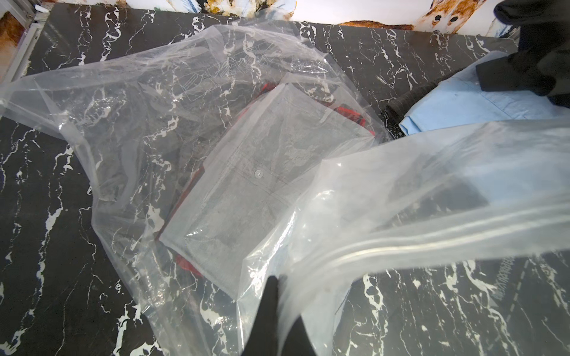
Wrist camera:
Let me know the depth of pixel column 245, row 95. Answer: 36.2 centimetres
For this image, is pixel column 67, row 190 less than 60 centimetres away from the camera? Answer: yep
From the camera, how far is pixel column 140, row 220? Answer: 27.1 centimetres
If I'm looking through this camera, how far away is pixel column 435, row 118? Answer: 33.0 centimetres
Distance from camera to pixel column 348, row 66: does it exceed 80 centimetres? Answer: nope
